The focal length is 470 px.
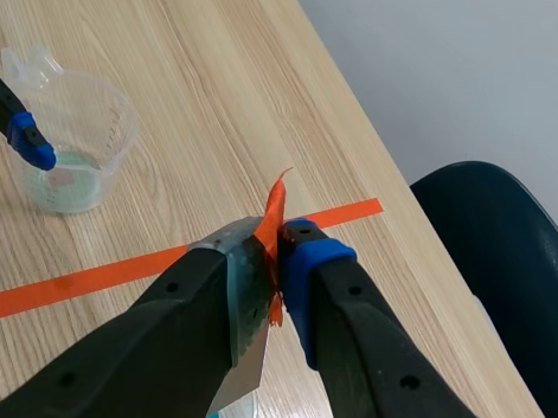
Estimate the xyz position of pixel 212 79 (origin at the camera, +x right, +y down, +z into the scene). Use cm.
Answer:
(-7.6, -15.0, 55.6)

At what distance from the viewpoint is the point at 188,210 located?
1.496 ft

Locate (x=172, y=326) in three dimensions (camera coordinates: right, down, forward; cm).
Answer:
(-1.8, 2.0, 8.1)

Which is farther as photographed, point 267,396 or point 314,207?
point 314,207

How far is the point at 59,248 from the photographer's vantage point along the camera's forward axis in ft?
1.283

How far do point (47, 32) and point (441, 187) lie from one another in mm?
488

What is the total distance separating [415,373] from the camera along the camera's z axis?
66 mm

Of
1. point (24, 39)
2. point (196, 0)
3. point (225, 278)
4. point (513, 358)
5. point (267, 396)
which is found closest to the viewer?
point (225, 278)

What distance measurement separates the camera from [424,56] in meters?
0.994

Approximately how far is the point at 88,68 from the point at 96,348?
0.484m

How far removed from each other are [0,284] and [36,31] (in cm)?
27.2

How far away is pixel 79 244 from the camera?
0.399m

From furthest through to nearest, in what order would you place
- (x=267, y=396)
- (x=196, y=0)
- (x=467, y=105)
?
(x=467, y=105) → (x=196, y=0) → (x=267, y=396)

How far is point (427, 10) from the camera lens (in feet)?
2.996

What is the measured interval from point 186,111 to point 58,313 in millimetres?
248

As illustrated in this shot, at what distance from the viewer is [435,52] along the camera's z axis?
981 millimetres

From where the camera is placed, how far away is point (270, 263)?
0.403 feet

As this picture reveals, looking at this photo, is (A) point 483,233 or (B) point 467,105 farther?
(B) point 467,105

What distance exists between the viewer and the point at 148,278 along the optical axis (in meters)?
0.406

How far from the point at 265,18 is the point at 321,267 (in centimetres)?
62.2

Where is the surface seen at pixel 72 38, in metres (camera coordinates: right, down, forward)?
(-0.213, -0.177, 0.507)

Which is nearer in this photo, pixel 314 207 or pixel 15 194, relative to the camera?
pixel 15 194

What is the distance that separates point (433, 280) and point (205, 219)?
275mm
